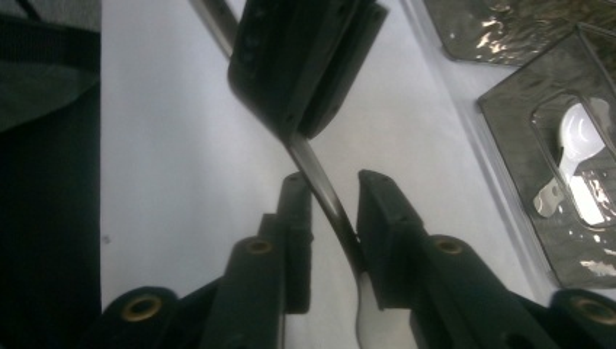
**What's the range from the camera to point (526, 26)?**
24 cm

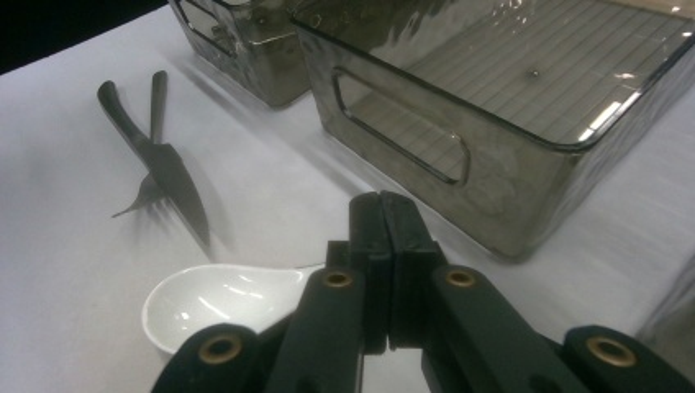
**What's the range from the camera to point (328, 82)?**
19 cm

